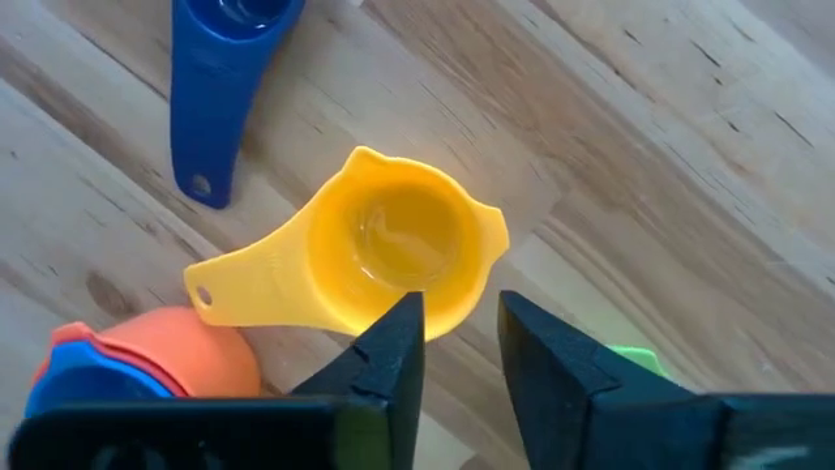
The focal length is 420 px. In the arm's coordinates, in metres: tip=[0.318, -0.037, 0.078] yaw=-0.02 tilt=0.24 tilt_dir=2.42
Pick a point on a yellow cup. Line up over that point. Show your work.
Yellow cup: pixel (406, 255)
Going straight down, the gripper lands at: (478, 262)
Error right in the image ≈ -0.036 m
Error up in the image ≈ -0.008 m
Image right, in the arm's axes = (cos(yaw), sin(yaw)) = (cos(-0.02), sin(-0.02)) = (1.000, -0.020)
Image up, in the arm's axes = (-sin(yaw), cos(yaw)) = (0.020, 1.000)
Move = error right · image right + error up · image up = -0.036 · (1.000, -0.020) + (-0.008) · (0.020, 1.000) = (-0.036, -0.007) m
Target = tip + move = (0.318, -0.037) + (-0.036, -0.007) = (0.282, -0.044) m
Distance to move = √((-0.036)² + (-0.007)²) = 0.037 m
Lined up to begin with (within 0.02 m)? 0.037 ≥ 0.02, so no
